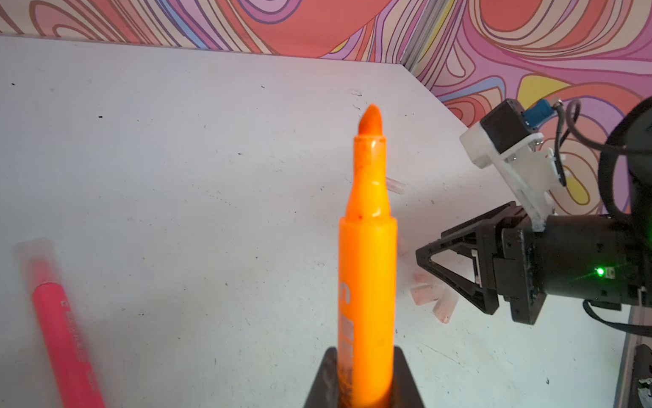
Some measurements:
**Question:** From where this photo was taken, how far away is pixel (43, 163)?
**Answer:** 28 centimetres.

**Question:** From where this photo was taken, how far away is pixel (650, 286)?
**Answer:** 15 centimetres.

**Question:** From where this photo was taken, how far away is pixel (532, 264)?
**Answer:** 19 centimetres.

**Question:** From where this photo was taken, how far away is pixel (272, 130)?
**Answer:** 42 centimetres.

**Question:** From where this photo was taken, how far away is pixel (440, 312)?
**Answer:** 31 centimetres.

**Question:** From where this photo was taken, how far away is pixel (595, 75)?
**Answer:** 49 centimetres.

